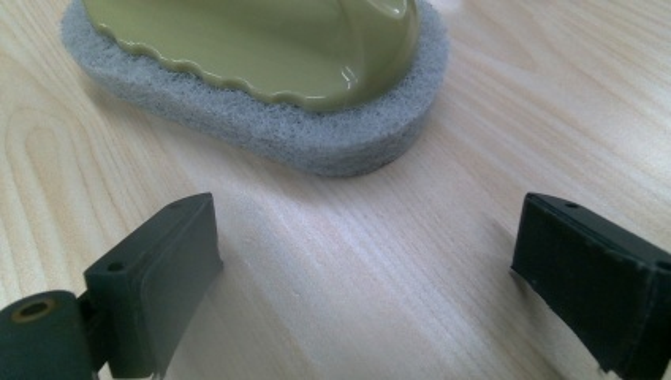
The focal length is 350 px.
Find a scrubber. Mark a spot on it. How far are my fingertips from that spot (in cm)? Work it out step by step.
Where the fingertips would meet: pixel (362, 209), depth ≈ 11.2 cm
Scrubber: pixel (339, 135), depth ≈ 9.6 cm
Ahead = object depth - fingertip depth = 9.6 - 11.2 = -1.6 cm
Right of the fingertips ≈ -0.8 cm
Down from the fingertips ≈ -2.2 cm
Distance = √(ahead² + right² + down²) = √((-1.6)² + (-0.8)² + (-2.2)²) = 2.8 cm
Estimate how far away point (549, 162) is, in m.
0.116
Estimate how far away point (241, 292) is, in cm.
9.6
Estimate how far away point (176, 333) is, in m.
0.068
